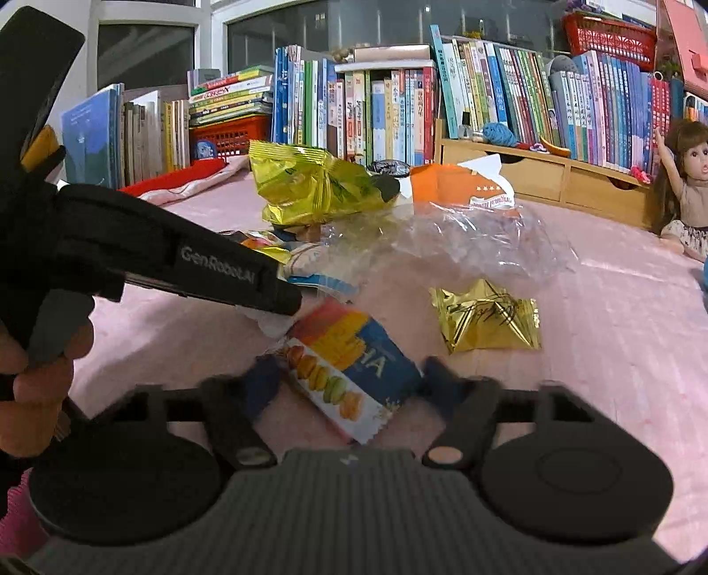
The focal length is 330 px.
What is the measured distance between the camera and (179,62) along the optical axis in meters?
0.765

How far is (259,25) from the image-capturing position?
80.8 cm

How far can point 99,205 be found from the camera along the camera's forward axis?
0.209 feet

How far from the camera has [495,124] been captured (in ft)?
1.724

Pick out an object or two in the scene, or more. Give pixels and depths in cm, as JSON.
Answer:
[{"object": "small gold wrapper", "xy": [487, 321], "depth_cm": 16.9}, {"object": "macaron wrapper", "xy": [350, 372], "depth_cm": 12.4}]

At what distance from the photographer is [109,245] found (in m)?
0.068

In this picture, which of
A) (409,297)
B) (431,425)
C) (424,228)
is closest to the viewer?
(431,425)

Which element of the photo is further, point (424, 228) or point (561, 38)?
point (561, 38)

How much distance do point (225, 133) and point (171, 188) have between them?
0.213m

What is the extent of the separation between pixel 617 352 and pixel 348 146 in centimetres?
62.3

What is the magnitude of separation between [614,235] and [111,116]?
87.0 centimetres

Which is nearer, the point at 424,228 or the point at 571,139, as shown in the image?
the point at 424,228

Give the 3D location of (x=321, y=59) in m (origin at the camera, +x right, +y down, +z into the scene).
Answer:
(-0.060, -0.472, 0.585)

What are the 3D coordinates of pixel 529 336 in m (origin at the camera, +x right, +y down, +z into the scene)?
(0.103, 0.032, 0.169)

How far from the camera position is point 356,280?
24.0 cm

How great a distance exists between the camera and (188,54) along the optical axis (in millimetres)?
780

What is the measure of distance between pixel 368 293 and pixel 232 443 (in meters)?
0.181

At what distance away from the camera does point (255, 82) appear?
0.611m
